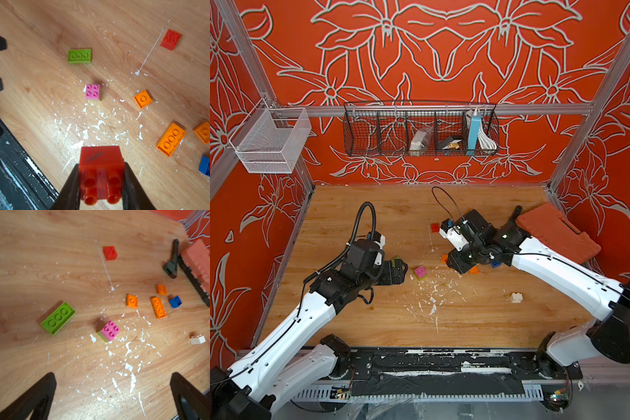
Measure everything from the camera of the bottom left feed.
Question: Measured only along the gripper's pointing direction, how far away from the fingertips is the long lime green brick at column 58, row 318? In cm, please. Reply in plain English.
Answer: Ignoring sideways offset, the long lime green brick at column 58, row 318 is ahead of the fingertips along the approach axis by 14.9 centimeters.

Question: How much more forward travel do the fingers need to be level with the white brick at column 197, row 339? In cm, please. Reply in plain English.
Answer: The white brick at column 197, row 339 lies ahead of the gripper tips, along the gripper axis, by 25.2 centimeters.

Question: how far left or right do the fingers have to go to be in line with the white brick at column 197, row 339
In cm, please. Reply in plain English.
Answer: Measured sideways from the fingers, the position of the white brick at column 197, row 339 is 28.9 centimeters to the right.

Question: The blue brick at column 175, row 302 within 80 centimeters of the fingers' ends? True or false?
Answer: true

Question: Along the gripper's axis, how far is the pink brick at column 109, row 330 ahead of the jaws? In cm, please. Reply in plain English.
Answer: Projected onto the approach axis, the distance from the fingertips to the pink brick at column 109, row 330 comes to 14.7 centimeters.

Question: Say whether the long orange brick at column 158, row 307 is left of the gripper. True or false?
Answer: false

